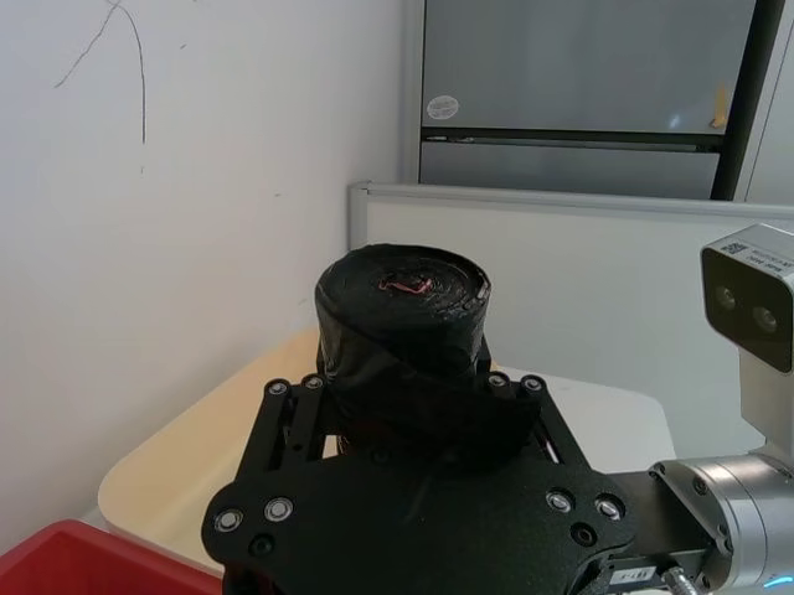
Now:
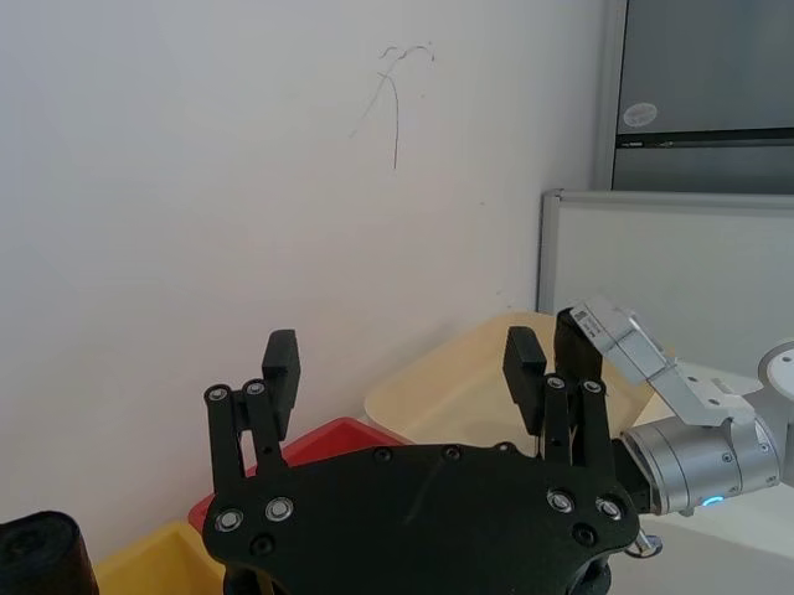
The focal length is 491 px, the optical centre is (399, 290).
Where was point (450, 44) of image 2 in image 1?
out of view
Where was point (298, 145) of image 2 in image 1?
out of view
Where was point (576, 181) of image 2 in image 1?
[384, 174]
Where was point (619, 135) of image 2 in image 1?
[424, 128]
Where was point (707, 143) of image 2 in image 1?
[504, 140]
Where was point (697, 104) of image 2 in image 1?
[494, 102]
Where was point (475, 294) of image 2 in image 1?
[275, 304]
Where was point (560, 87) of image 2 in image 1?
[362, 68]
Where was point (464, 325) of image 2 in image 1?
[263, 343]
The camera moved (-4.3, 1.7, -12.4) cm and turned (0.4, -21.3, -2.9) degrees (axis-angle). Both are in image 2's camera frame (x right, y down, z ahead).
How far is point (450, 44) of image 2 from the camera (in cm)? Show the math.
In image 1: out of view, so can't triangulate
Depth by eye ≈ 64.3 cm
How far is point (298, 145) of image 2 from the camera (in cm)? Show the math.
In image 1: out of view, so can't triangulate
Depth by eye ≈ 48.3 cm
